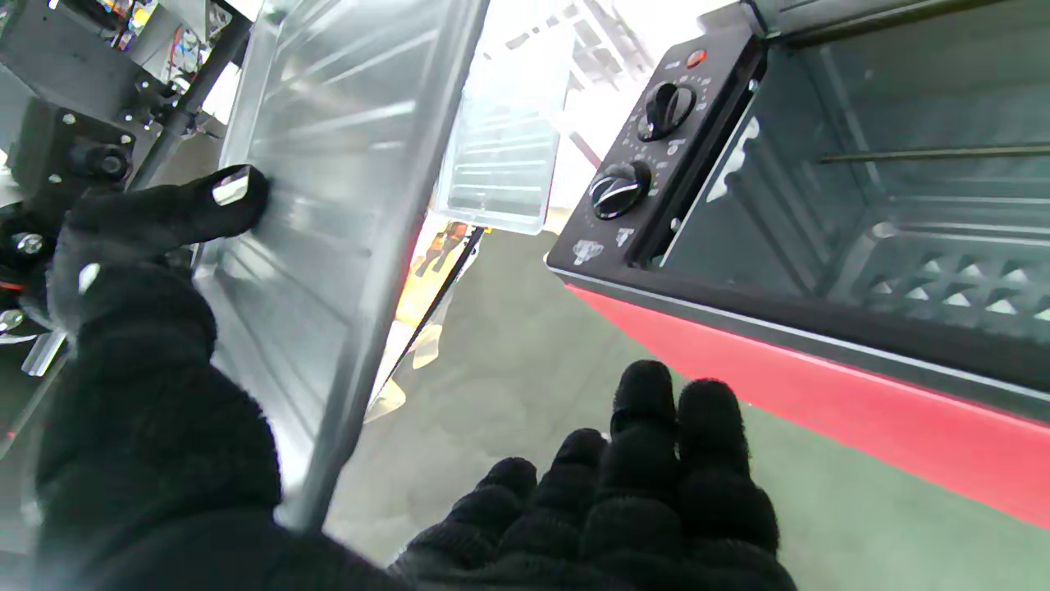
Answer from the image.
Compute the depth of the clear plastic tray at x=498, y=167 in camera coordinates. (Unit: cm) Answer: 43.7
